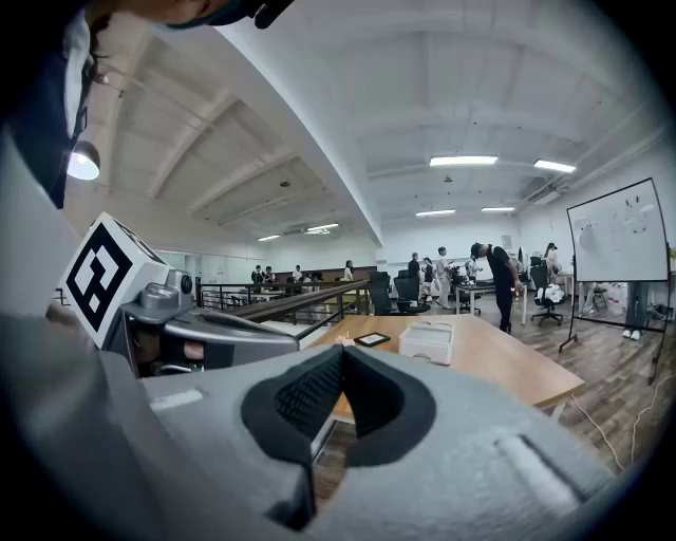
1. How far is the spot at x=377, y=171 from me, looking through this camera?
358.0 cm
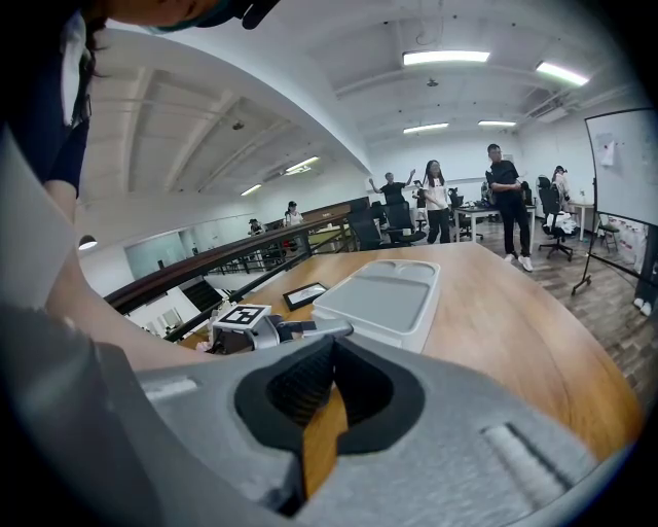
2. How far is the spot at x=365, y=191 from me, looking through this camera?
502.1 cm
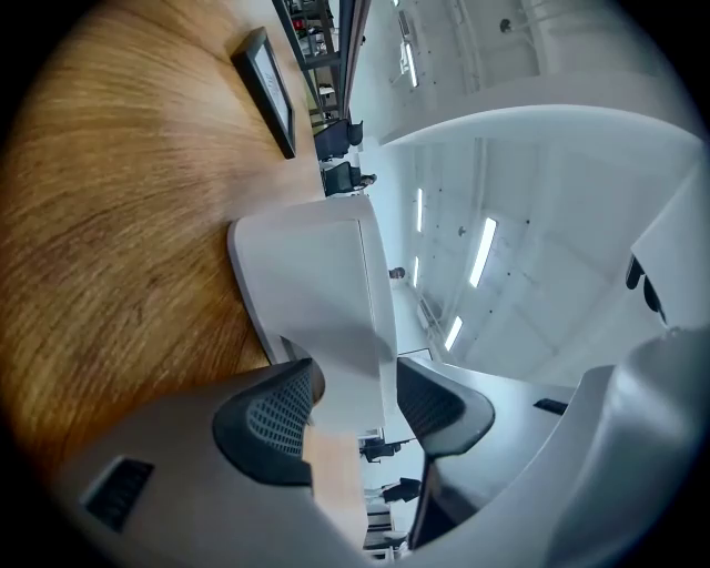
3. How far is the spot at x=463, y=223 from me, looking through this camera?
354.0 cm
